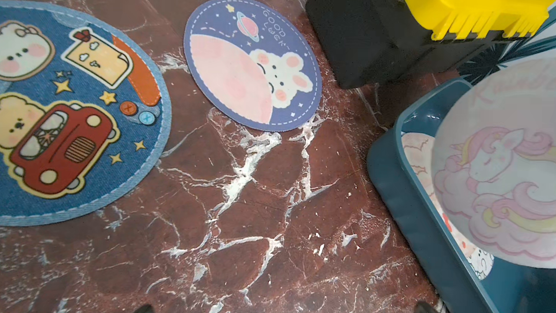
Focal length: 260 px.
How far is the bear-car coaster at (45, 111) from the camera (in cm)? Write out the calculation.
Actual span ~ 18.2 cm
Edge pixels: (43, 3), (43, 223)
Span in pixels = 223 - 3 = 220 px
Depth = focal length * actual span / span in pixels = 260 * 18.2 / 220 = 21.5 cm
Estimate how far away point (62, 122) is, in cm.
20.6
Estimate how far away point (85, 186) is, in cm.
19.9
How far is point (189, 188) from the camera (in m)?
0.24
